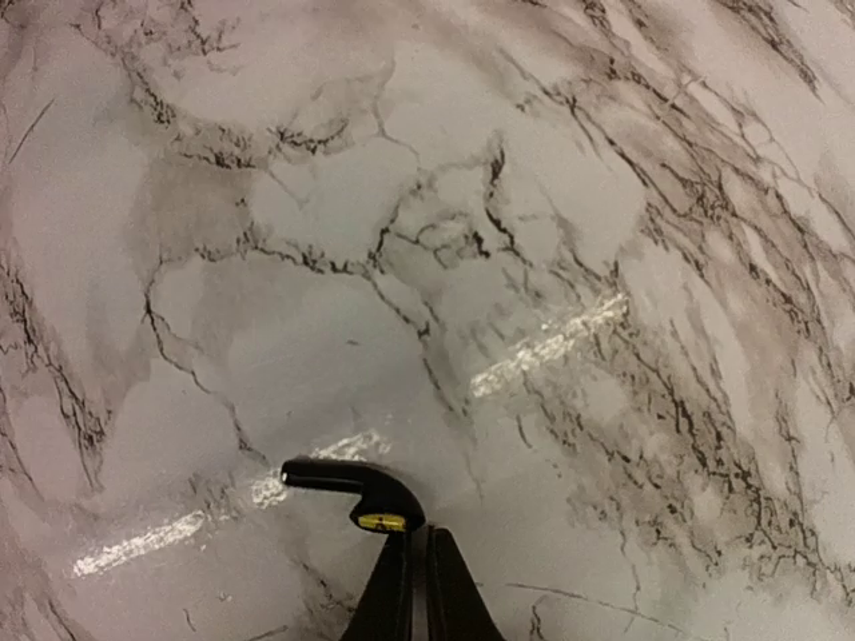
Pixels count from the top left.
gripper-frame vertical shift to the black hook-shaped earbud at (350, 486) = up 1.1 cm
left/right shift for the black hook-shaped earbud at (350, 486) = left 1.6 cm
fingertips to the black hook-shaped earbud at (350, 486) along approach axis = 1.0 cm
